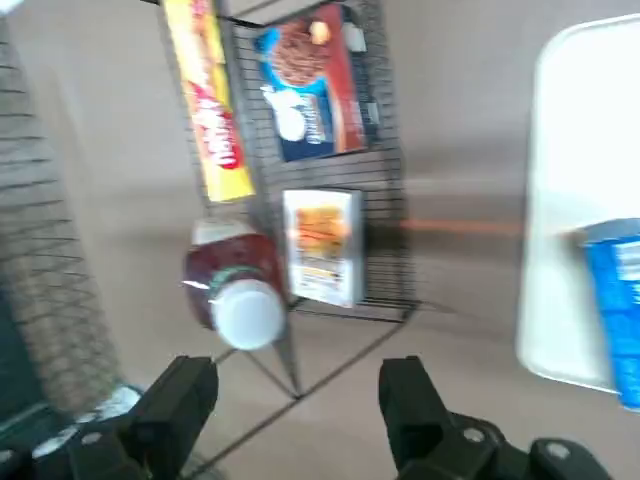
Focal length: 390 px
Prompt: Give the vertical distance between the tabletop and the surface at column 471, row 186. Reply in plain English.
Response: Its height is 0.0 cm.

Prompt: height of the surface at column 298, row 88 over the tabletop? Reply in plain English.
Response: Its height is 6.8 cm.

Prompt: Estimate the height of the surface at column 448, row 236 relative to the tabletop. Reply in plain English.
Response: It's 0.0 cm up.

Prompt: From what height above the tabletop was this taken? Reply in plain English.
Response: It's 46.7 cm up.

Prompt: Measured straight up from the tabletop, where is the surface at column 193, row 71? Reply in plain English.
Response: Its height is 22.2 cm.

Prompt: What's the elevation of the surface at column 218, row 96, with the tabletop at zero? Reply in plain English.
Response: Its height is 21.2 cm.

